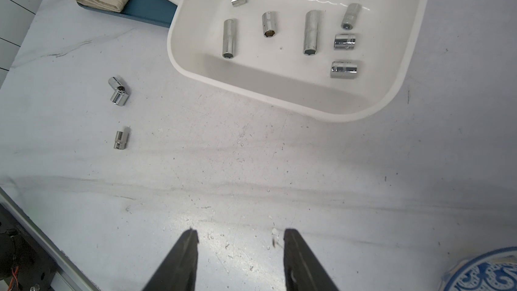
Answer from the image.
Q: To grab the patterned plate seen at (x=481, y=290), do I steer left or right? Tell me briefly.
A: Pretty sure it's right.
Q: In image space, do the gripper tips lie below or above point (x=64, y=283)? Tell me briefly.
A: In the photo, the gripper tips are above point (x=64, y=283).
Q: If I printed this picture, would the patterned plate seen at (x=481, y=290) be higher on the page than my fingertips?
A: No.
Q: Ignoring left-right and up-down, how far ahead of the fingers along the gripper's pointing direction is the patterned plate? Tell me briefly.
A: I'd say 3.4 centimeters.
